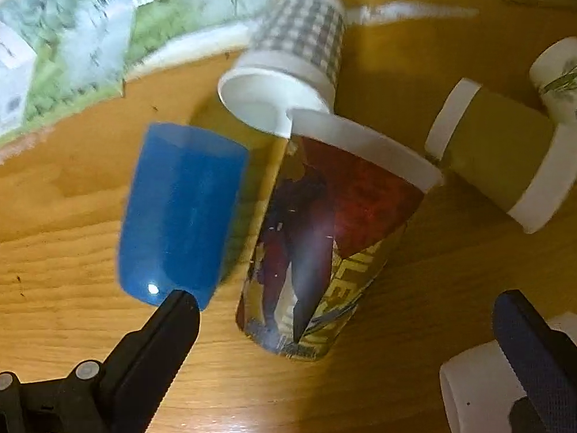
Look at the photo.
- teleop here, will the brown-sleeved paper cup near (349, 187) fit between the pads at 10 centimetres open? True or false?
- True
- Is the brown-sleeved paper cup near (349, 187) or is the blue plastic cup near (189, 169) the farther one from the camera? Answer in a sentence.
- The blue plastic cup sits farther back.
- what depth is the white paper cup near (288, 68) at
(in centimetres) Tell me briefly.
- 17.9 centimetres, roughly.
